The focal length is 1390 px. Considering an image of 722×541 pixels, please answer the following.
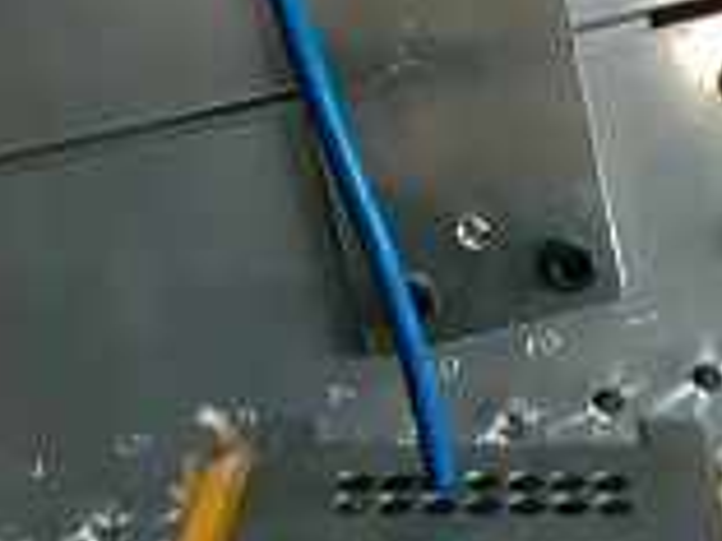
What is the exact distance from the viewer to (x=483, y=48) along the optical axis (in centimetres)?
25.0

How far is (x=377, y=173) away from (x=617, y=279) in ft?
0.161

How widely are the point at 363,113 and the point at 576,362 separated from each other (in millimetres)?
63

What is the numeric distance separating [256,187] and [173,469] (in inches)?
2.19

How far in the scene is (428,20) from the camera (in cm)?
25.0

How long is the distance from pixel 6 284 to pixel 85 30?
4.8cm

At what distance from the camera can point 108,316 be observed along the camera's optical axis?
259 millimetres

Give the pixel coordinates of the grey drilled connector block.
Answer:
(483, 534)

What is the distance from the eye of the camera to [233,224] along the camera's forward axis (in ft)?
0.845

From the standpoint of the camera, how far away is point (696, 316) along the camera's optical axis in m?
0.264

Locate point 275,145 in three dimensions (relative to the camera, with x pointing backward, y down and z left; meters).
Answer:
(-0.256, -0.023, 0.015)

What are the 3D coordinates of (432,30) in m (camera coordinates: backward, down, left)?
(-0.250, -0.043, -0.013)

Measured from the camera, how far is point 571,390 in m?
0.265

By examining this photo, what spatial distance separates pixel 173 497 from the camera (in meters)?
0.265

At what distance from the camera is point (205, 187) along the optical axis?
10.09 inches
